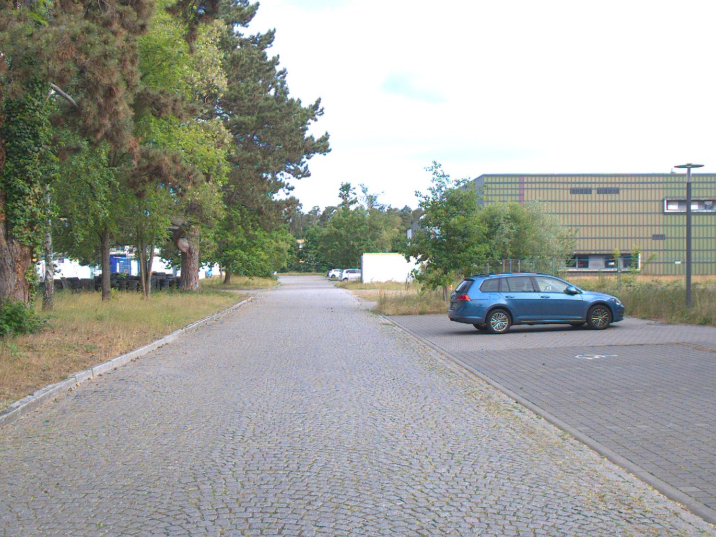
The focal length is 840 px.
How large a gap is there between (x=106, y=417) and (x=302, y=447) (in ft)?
9.29

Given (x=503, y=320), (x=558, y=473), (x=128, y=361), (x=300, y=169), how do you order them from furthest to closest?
1. (x=300, y=169)
2. (x=503, y=320)
3. (x=128, y=361)
4. (x=558, y=473)

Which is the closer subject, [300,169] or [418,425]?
[418,425]

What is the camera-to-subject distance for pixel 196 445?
7480mm

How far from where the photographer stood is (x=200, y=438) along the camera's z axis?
26.0 ft

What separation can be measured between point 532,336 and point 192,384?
36.4 ft

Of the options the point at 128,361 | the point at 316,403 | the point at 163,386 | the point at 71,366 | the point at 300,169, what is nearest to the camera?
the point at 316,403

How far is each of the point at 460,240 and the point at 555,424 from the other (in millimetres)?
24852

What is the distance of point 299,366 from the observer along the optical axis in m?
13.8

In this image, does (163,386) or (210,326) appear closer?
(163,386)

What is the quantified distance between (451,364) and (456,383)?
10.5ft

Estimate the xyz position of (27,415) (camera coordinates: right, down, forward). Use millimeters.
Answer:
(-3841, 1627, 9635)

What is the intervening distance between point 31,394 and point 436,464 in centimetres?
573

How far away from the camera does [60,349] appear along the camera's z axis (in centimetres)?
1421

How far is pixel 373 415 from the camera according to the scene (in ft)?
30.1

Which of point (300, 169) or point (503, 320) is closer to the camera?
point (503, 320)

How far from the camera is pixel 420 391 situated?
36.9 ft

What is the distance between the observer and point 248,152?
122 ft

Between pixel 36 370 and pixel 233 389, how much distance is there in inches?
115

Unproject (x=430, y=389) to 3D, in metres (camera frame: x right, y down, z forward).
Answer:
(0.98, 1.58, 11.58)

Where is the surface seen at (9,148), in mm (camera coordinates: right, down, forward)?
(-6546, -2150, 15532)

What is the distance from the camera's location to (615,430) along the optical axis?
898 cm

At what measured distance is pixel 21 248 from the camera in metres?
15.6
